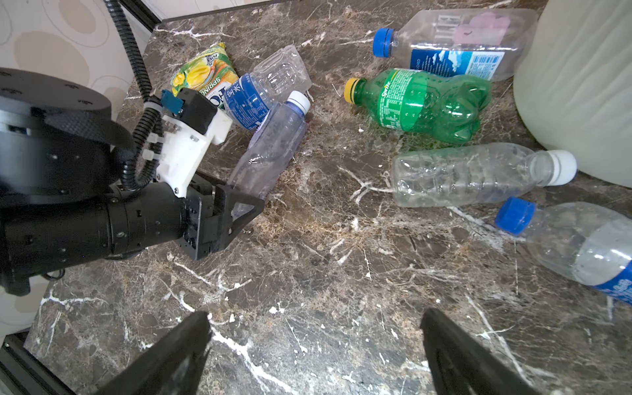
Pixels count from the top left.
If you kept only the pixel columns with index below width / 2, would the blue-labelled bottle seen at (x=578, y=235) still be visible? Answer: no
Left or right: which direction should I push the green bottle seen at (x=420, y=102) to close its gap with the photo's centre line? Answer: left
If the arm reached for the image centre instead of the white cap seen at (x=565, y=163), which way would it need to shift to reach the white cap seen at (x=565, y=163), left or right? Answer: right
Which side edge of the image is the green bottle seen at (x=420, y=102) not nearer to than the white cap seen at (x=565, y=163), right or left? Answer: right
